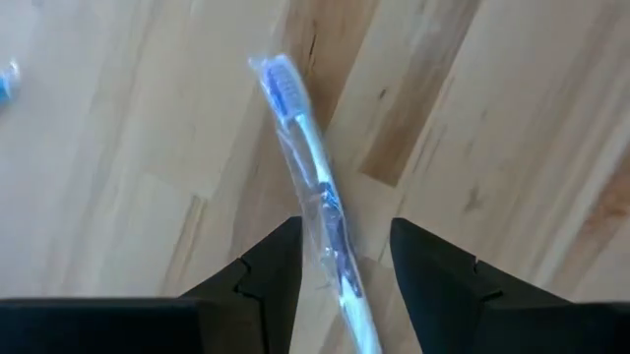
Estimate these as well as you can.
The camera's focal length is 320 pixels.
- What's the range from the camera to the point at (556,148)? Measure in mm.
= 150
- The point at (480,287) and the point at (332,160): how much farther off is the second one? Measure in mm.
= 104
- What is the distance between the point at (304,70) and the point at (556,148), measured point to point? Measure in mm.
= 128
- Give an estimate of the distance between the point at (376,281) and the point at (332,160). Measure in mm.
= 68
